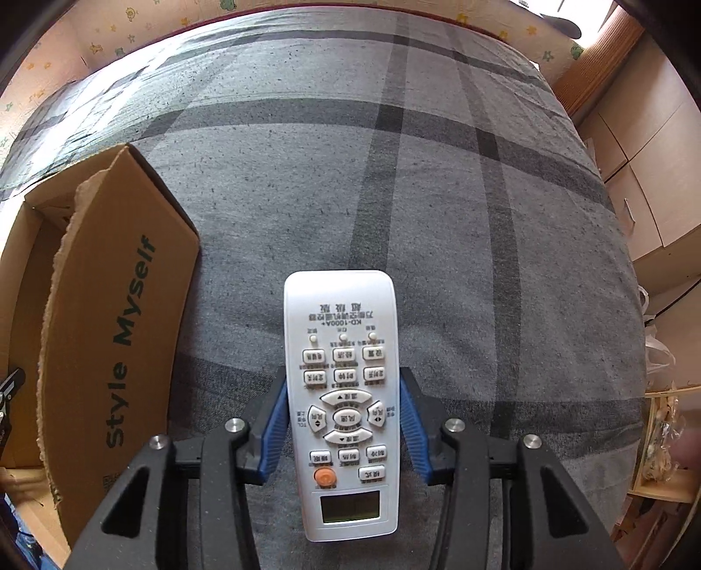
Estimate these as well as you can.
Quick one: depth of pixel (192, 118)? [cm] No need to be exact. Spell it out.
Answer: Twenty-four centimetres.
Quick one: depth of pixel (175, 387)? [cm] No need to be exact. Spell it out.
Answer: Sixteen centimetres.
Quick one: depth of pixel (143, 242)? [cm] No need to be exact. Spell it out.
Answer: Twelve centimetres.
Quick one: depth of pixel (194, 323)? [cm] No need to be exact. Spell it out.
Answer: Eighteen centimetres.
Quick one: depth of pixel (246, 130)? [cm] No need to be exact. Spell it out.
Answer: Twenty-three centimetres.
Quick one: depth of pixel (175, 105)? [cm] No need to be exact. Spell it out.
Answer: Twenty-six centimetres.
